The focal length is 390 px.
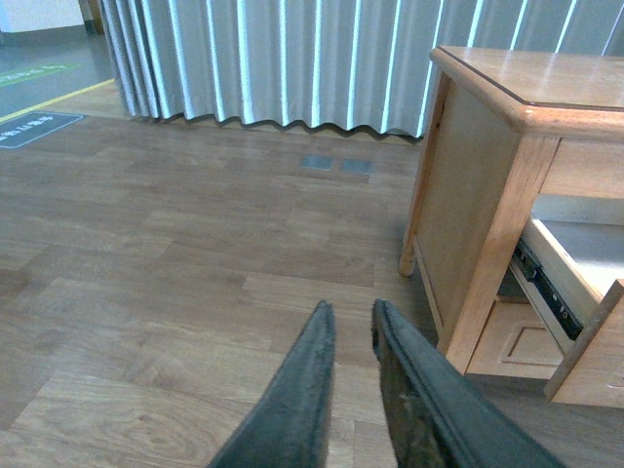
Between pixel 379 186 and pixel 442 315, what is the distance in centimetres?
86.6

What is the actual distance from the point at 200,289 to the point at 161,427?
35.3cm

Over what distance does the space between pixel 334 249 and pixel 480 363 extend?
1.872 ft

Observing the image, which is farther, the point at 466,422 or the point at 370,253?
the point at 370,253

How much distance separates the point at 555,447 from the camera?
0.613m

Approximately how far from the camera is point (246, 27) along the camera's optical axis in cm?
171.8

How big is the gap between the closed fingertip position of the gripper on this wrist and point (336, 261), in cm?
94.3

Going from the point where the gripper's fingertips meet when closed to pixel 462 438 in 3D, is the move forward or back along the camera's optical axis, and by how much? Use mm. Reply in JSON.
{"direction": "back", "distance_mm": 44}

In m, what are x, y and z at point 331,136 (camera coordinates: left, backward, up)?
(-0.095, -1.911, 0.503)

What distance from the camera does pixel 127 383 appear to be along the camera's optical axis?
2.295ft

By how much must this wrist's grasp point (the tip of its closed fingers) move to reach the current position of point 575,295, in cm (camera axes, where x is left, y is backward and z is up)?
(-23.3, -25.4, -3.4)

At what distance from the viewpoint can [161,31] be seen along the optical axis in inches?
69.06

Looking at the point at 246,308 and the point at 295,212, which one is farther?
the point at 295,212

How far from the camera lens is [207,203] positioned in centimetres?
130.6

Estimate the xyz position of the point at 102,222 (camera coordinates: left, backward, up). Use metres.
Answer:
(0.633, -1.172, 0.050)

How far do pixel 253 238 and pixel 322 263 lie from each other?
0.741 feet

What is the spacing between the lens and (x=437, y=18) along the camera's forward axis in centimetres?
164.5

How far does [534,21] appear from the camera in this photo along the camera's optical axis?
1654 mm

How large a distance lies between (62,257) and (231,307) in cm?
50.7

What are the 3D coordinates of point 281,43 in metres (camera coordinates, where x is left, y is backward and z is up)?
(0.134, -1.710, 0.866)

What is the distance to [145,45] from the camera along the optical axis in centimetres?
177.7

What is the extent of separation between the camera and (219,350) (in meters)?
0.771

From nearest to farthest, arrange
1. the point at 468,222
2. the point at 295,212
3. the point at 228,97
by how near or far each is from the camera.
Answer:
the point at 468,222, the point at 295,212, the point at 228,97

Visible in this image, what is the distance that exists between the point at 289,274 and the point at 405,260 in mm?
293

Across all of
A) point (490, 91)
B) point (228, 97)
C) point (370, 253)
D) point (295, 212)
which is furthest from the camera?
point (228, 97)

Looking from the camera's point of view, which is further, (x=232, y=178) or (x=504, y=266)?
(x=232, y=178)

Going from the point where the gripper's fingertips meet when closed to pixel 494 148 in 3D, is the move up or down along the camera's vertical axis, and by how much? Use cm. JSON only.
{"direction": "up", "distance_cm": 12.4}
